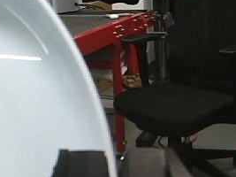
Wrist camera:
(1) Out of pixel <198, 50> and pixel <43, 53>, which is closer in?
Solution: Pixel <43, 53>
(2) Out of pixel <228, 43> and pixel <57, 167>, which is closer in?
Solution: Pixel <57, 167>
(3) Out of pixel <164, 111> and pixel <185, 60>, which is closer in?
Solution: Pixel <164, 111>
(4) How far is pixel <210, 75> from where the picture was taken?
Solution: 7.0 ft
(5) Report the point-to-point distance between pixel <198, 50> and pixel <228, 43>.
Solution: 0.5 ft
